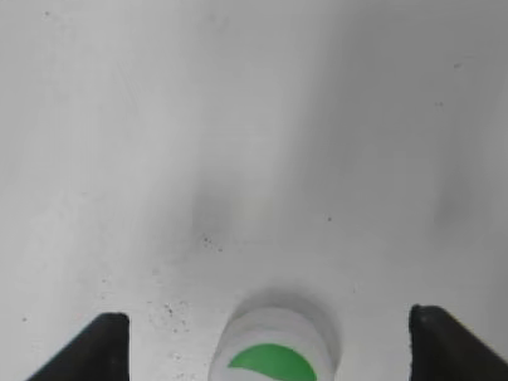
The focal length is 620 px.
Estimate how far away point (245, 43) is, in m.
0.14
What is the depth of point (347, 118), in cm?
14.7
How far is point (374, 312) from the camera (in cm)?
15.6
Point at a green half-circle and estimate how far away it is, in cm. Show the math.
Position in the image: (282, 365)
Endpoints: (240, 352), (314, 372)
Span in pixels = √((314 − 240)² + (372 − 352)²) = 77 px
Physical span ≈ 1.8 cm
Distance from the camera = focal length × physical span ÷ span in pixels = 620 × 1.8 ÷ 77 = 14.5 cm
